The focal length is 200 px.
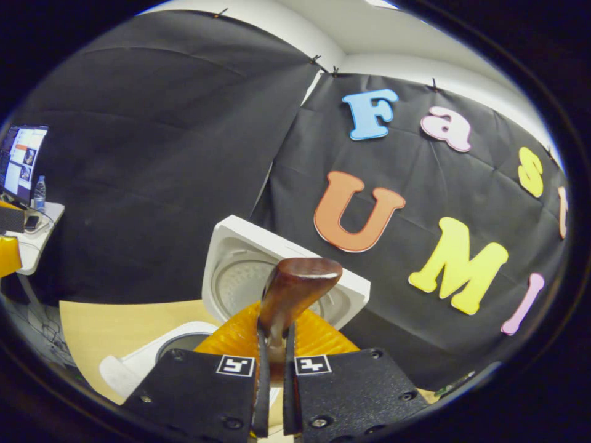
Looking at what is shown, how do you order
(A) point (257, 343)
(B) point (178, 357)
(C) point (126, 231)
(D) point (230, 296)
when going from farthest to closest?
1. (C) point (126, 231)
2. (D) point (230, 296)
3. (A) point (257, 343)
4. (B) point (178, 357)

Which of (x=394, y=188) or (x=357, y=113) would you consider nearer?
(x=394, y=188)

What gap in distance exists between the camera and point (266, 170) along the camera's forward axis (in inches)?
35.70

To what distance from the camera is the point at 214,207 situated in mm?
765

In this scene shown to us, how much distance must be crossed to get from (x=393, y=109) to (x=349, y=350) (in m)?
1.029

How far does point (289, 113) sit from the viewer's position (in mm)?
847

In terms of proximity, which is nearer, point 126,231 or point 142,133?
point 142,133

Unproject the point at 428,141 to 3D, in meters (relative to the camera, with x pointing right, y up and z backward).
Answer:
(0.566, 0.377, -0.623)

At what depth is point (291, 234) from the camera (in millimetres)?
808

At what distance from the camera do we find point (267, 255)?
8.33 inches

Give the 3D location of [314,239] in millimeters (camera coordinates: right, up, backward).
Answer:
(76, -80, -766)

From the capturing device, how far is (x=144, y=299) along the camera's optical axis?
77.5 centimetres

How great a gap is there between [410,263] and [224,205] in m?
0.761

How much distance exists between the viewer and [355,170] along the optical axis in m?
0.752

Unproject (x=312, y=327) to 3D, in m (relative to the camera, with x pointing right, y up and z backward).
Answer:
(0.012, -0.073, -0.105)

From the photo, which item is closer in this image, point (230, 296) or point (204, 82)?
point (230, 296)

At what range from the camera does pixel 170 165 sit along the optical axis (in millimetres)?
729

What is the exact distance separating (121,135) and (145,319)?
859 mm

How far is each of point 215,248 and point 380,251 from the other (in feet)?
1.950

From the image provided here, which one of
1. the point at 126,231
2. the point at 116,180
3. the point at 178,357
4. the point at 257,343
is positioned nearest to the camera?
the point at 178,357

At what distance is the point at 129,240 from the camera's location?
0.729 m

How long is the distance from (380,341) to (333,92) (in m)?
1.306

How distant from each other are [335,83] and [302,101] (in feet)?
0.806
